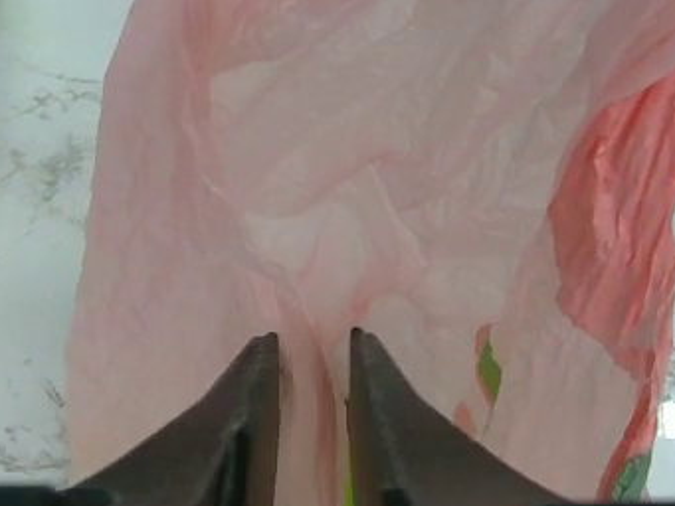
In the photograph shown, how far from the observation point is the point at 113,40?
0.461 meters

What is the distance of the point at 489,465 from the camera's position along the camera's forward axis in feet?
0.287

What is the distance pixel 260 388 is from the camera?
0.383ft

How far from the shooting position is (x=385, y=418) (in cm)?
10.2

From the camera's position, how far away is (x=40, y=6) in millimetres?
470

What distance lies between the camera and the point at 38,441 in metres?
0.387

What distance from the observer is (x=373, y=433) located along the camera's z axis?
3.95 inches
